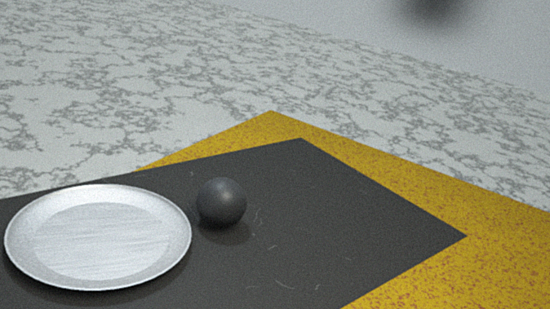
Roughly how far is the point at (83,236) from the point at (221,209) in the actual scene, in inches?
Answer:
5.6
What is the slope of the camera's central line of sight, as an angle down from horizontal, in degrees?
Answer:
25
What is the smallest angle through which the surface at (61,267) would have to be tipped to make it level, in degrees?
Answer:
0
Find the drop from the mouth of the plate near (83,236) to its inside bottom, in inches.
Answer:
0.4
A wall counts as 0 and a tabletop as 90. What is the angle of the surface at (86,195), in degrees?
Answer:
69
